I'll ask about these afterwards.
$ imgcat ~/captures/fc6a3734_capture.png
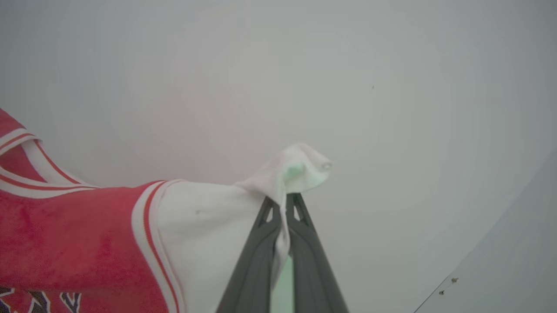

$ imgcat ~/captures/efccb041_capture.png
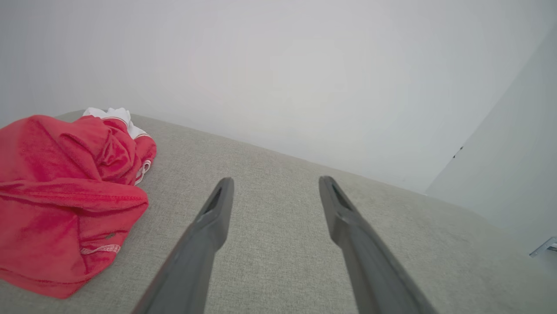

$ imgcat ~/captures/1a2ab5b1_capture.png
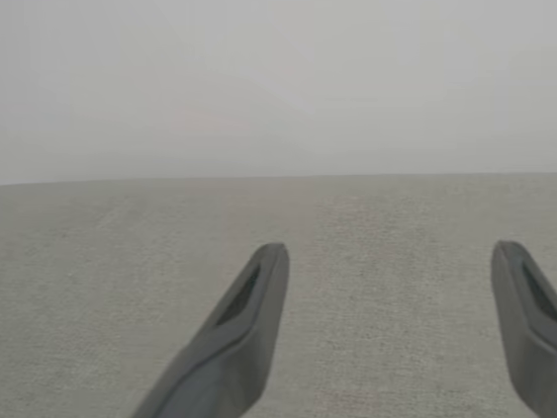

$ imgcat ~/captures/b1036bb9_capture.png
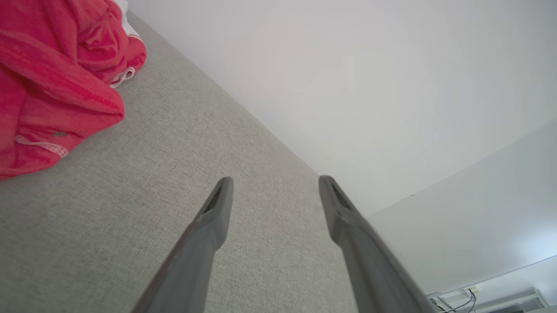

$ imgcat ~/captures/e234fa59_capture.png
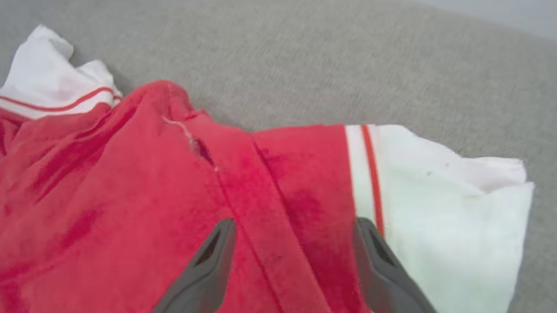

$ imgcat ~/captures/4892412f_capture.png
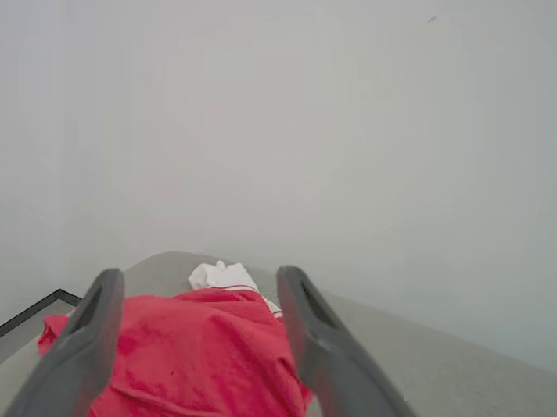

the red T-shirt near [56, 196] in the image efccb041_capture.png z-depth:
15.4 cm
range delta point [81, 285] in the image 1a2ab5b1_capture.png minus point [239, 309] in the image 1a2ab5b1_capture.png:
32.5 cm
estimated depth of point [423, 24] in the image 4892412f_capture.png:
50.3 cm
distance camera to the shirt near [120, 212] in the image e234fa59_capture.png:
14.5 cm
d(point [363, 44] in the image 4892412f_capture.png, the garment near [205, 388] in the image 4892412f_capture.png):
46.2 cm
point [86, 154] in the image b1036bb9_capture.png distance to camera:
16.5 cm
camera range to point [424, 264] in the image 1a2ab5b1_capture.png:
34.2 cm
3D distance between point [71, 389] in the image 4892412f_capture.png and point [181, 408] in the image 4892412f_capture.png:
16.7 cm
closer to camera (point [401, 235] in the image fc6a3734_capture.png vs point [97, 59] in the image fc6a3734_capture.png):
point [97, 59] in the image fc6a3734_capture.png
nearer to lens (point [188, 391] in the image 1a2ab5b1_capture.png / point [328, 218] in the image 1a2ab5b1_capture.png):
point [188, 391] in the image 1a2ab5b1_capture.png
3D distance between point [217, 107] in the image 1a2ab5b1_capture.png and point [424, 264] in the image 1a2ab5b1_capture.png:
41.4 cm
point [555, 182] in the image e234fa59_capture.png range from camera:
17.4 cm
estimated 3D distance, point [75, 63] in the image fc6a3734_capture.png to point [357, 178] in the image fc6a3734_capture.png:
44.0 cm
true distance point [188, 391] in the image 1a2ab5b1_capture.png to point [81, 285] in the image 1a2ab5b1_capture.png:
36.6 cm
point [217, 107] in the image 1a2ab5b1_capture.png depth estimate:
67.4 cm
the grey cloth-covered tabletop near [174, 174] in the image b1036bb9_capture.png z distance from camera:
20.5 cm
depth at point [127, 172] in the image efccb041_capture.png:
22.2 cm
